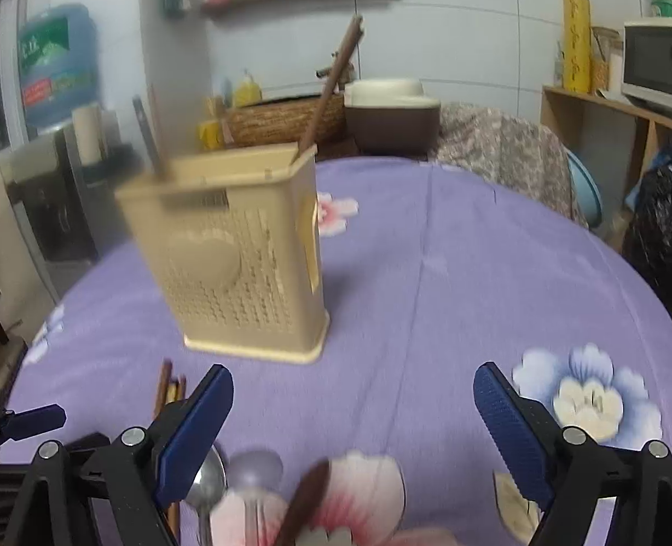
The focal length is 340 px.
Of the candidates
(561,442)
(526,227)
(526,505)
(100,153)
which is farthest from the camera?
(100,153)

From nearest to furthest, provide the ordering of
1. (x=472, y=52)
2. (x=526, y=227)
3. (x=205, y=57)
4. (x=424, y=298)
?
(x=424, y=298), (x=526, y=227), (x=472, y=52), (x=205, y=57)

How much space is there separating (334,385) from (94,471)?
201 mm

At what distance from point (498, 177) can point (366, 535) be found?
78.0 cm

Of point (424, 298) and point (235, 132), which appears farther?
point (235, 132)

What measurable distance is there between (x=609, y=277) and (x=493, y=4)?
3.649 feet

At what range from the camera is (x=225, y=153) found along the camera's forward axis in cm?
24.8

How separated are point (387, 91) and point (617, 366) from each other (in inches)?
26.84

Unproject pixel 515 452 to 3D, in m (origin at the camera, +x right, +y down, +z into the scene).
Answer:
(0.048, 0.049, 0.072)

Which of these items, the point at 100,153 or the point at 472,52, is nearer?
the point at 100,153

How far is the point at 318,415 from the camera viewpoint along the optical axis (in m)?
0.22

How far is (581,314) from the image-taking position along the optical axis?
10.32 inches

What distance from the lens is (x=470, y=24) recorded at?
0.87 metres

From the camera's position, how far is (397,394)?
0.23m

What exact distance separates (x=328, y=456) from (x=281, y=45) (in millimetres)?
1282

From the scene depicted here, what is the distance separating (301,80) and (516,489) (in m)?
1.29

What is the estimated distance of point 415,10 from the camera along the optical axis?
2.902 ft

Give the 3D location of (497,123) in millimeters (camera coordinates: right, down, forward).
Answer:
(376, -354, 669)

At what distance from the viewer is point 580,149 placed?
3.277 ft

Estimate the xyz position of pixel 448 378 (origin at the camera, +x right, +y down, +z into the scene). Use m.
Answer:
(0.084, 0.080, 0.236)

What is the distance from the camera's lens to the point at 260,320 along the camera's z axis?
248 mm

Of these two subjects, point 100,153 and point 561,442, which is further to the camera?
point 100,153

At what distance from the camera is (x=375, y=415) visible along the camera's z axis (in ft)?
0.71
